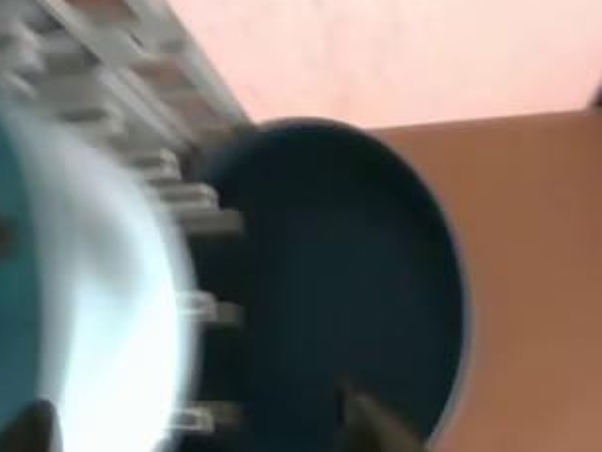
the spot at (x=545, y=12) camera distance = 501 millimetres
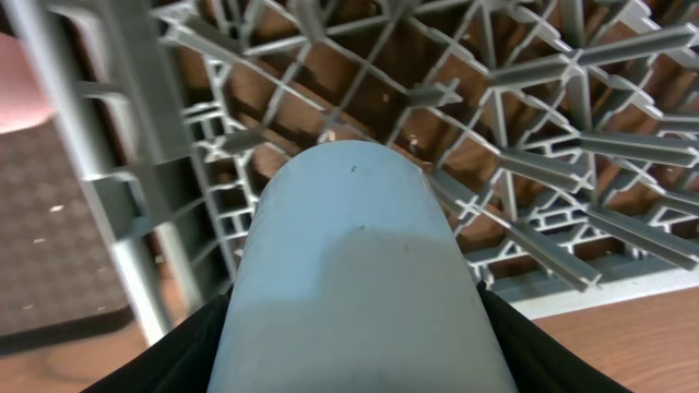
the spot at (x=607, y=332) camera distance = 284 millimetres
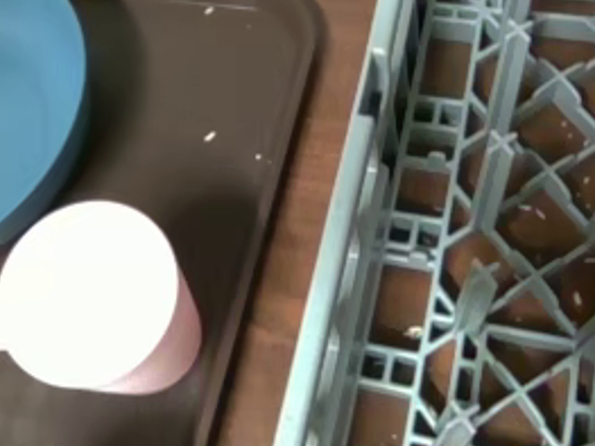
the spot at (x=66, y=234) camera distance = 299 millimetres
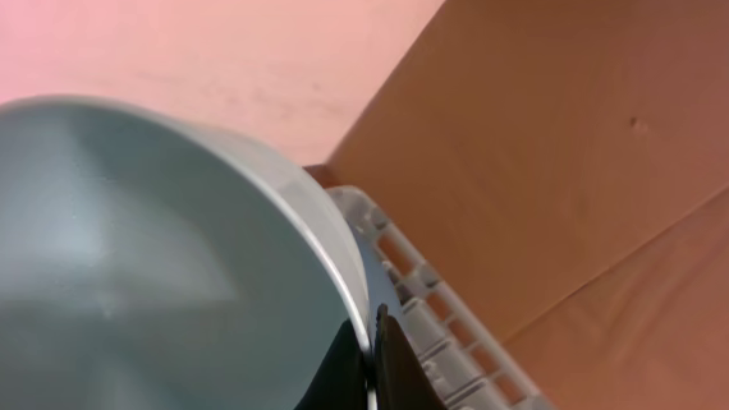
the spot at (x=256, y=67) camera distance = 428 millimetres
